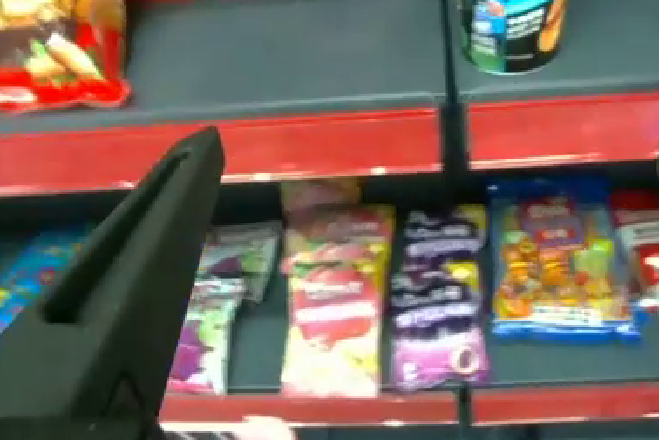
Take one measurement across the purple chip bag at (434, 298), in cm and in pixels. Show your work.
Real span ≈ 11.3 cm
Endpoints: (391, 299), (482, 297)
Apparent span = sqrt((482 - 391)^2 + (299 - 297)^2) = 91 px
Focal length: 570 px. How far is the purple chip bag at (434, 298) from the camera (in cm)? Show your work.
Depth = focal length * real span / apparent span = 570 * 11.3 / 91 = 70.8 cm
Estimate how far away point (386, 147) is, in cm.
35.5
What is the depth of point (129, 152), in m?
0.374
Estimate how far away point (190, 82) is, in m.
0.388
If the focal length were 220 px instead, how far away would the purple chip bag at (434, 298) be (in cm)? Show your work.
Depth = focal length * real span / apparent span = 220 * 11.3 / 91 = 27.3 cm
